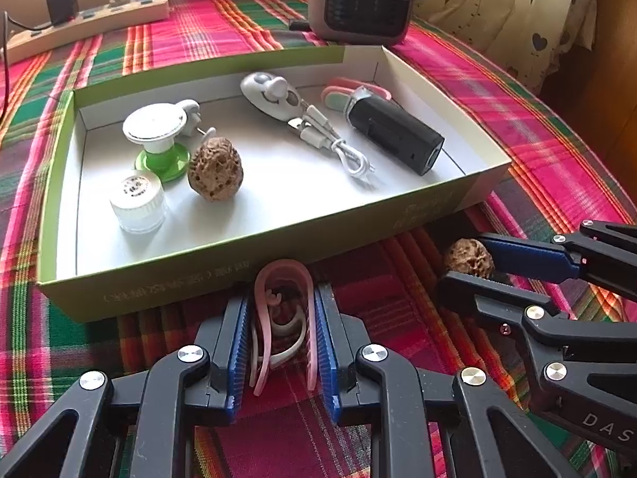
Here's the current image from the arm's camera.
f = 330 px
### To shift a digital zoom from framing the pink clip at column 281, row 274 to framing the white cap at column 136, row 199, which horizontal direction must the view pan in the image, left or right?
left

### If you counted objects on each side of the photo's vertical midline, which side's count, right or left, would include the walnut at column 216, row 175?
left

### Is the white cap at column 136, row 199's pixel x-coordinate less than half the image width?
yes

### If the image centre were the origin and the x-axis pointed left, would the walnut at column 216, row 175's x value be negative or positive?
positive

